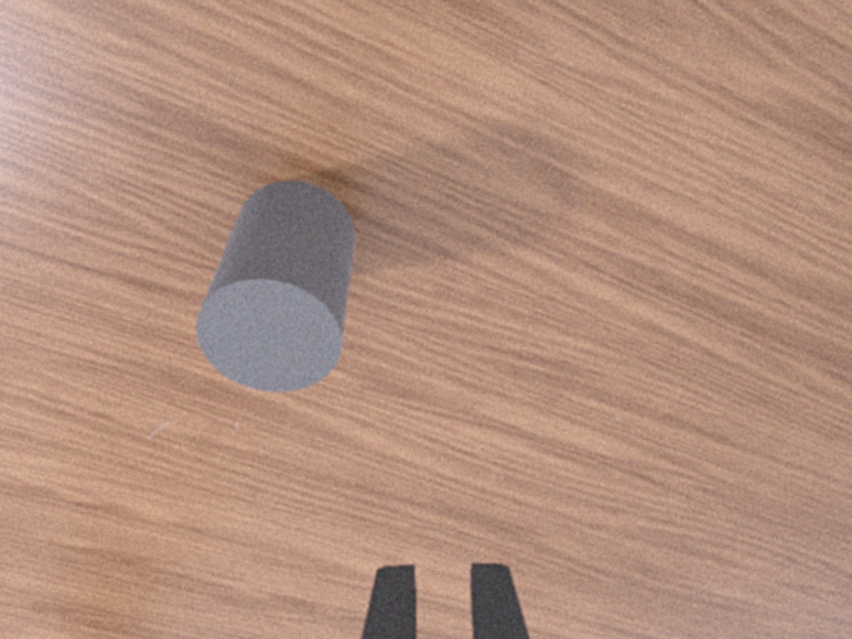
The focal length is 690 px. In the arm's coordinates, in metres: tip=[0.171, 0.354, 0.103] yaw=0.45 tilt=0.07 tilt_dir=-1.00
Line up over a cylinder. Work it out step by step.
Cylinder: pixel (280, 289)
Going straight down, the gripper lands at: (427, 159)
Offset right in the image ≈ -0.045 m
Offset up in the image ≈ -0.011 m
Image right, in the arm's axes = (cos(yaw), sin(yaw)) = (cos(0.45), sin(0.45)) = (0.900, 0.435)
Image up, in the arm's axes = (-sin(yaw), cos(yaw)) = (-0.435, 0.900)
Move = offset right × image right + offset up × image up = -0.045 × (0.900, 0.435) + (-0.011) × (-0.435, 0.900) = (-0.036, -0.029) m
New position = tip + move = (0.171, 0.354) + (-0.036, -0.029) = (0.135, 0.325) m
Length of the move = √((-0.036)² + (-0.029)²) = 0.046 m
Lined up before the move (within 0.02 m)? 0.046 ≥ 0.02, so no
